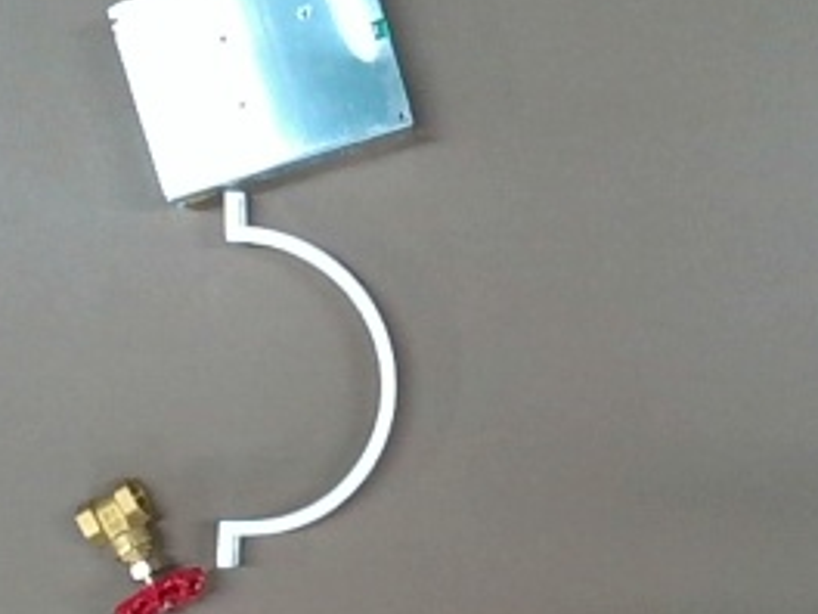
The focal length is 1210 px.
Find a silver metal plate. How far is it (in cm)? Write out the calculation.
Location: (261, 60)
Edges: (136, 106), (387, 28)
Span in pixels = √((387 − 136)² + (106 − 28)²) = 263 px
Actual span ≈ 13.0 cm
Depth = focal length × actual span / span in pixels = 1210 × 13.0 / 263 = 59.8 cm
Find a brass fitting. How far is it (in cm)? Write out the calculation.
Location: (119, 522)
Edges: (104, 496), (154, 574)
Span in pixels = √((154 − 104)² + (574 − 496)²) = 93 px
Actual span ≈ 5.0 cm
Depth = focal length × actual span / span in pixels = 1210 × 5.0 / 93 = 65.1 cm
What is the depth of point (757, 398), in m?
0.643
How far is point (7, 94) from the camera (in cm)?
63.4
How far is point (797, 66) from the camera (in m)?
0.620
